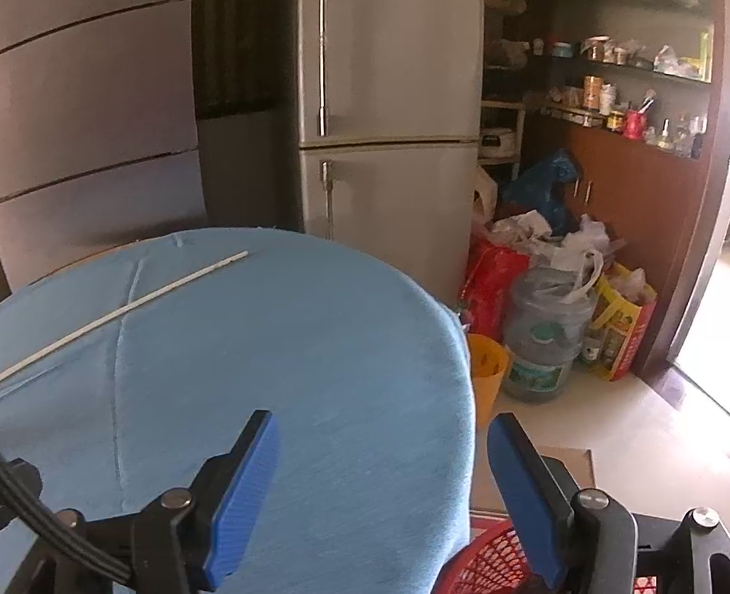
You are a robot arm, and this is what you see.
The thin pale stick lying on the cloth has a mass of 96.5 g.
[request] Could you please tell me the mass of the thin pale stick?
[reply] The thin pale stick has a mass of 96.5 g.
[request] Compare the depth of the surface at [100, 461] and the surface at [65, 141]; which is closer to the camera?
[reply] the surface at [100, 461]
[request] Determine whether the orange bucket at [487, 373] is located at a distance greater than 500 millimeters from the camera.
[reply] yes
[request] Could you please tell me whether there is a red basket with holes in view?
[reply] Yes, there is a red basket with holes near the bottom of the photo.
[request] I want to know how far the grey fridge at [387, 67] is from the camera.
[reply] 887 millimeters
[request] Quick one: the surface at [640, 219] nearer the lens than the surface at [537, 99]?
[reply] yes
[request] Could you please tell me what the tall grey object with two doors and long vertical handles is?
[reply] A fridge
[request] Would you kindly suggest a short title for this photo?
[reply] Robot gripper beside a blue-covered table
